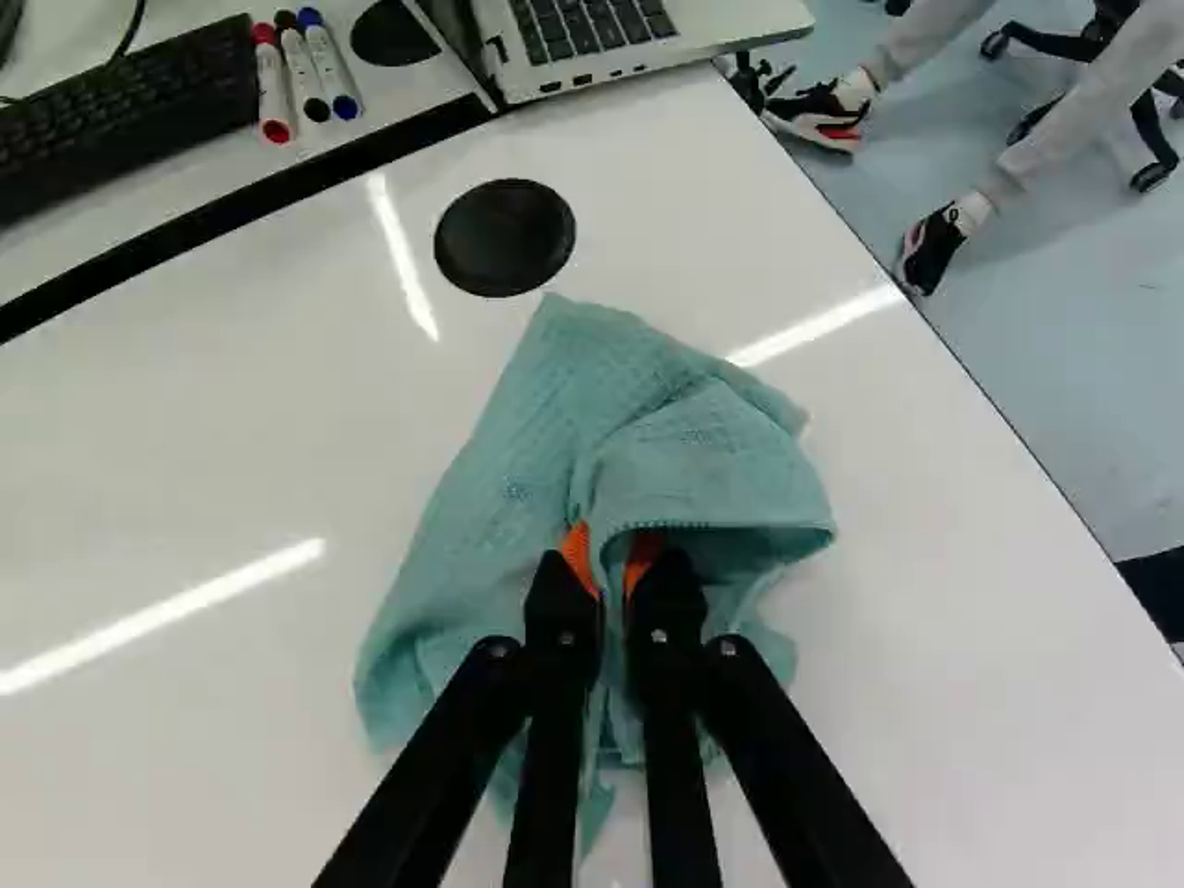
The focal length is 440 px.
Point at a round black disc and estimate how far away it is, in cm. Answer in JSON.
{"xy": [502, 237], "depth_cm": 27.7}
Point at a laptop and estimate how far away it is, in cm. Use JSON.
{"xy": [594, 34], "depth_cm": 30.1}
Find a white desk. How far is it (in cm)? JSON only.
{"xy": [176, 500], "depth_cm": 23.7}
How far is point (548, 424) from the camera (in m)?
0.20
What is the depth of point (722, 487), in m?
0.14
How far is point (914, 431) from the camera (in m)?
0.23
